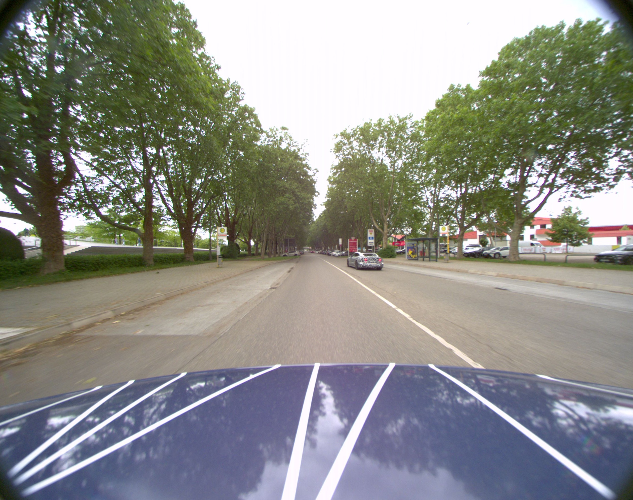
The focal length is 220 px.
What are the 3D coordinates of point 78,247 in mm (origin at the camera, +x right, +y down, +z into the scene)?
(-29021, -553, 27002)

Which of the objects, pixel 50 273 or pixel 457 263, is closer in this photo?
pixel 50 273

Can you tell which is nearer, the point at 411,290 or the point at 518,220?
the point at 411,290

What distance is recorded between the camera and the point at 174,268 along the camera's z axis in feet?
65.1

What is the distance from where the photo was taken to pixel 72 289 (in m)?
9.20

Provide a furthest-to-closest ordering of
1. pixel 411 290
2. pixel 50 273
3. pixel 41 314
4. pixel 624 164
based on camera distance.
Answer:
pixel 624 164, pixel 50 273, pixel 411 290, pixel 41 314

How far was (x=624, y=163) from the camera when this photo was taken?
1804cm

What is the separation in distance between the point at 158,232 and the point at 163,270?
14044 mm

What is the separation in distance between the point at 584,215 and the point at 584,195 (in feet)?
68.8

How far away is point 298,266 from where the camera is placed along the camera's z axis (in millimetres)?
22576

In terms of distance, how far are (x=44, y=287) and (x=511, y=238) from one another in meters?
32.1

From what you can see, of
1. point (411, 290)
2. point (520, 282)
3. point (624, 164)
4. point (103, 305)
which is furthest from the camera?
point (624, 164)

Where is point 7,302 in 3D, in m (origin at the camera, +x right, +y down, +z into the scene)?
(-9.84, 1.57, 7.04)

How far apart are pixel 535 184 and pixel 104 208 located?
43489mm

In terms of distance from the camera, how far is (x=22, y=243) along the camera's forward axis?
11.7 m

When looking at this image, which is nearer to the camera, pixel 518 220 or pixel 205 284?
pixel 205 284

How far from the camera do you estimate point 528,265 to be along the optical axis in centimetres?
1538

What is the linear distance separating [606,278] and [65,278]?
2515cm

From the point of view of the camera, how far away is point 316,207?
40.9m

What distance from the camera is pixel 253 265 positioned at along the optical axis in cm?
2180

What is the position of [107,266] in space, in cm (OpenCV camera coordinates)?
(-1469, 99, 1551)

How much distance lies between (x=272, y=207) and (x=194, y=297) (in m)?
19.1

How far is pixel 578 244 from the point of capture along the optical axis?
33.9 metres
